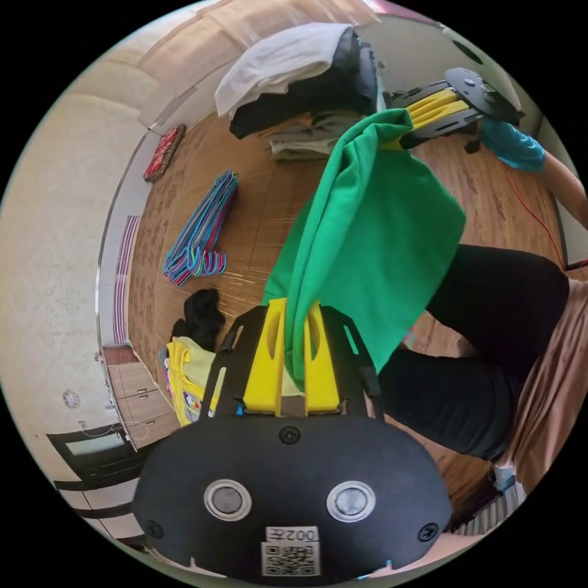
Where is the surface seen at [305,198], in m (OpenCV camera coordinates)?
(0.022, -0.284, 0.436)

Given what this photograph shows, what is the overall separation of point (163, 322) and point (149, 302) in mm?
325

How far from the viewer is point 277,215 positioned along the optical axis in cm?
47.5

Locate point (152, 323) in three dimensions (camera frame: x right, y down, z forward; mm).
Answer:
(-1002, 167, 939)

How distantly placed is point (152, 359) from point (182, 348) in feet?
2.849

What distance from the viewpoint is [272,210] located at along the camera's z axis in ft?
1.595

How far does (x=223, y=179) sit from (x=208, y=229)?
179mm

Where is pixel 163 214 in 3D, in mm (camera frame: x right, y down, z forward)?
(-982, -620, 942)

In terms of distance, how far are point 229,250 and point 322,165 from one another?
0.412 metres

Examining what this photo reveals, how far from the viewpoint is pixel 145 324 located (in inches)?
40.80

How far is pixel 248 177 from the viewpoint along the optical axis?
1.798 ft

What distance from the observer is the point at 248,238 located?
524 mm

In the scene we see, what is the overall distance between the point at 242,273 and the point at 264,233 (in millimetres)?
145

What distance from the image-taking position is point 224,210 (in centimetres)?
55.3

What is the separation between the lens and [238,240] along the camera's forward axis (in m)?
0.544

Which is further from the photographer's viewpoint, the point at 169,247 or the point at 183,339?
the point at 169,247

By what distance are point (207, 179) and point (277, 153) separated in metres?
0.488

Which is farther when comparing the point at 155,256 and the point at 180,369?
the point at 155,256

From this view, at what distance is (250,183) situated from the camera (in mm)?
540

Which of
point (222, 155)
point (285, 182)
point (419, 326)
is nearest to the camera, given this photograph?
point (285, 182)

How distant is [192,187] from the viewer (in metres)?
0.759

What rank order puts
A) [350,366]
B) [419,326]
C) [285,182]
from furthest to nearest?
1. [419,326]
2. [285,182]
3. [350,366]
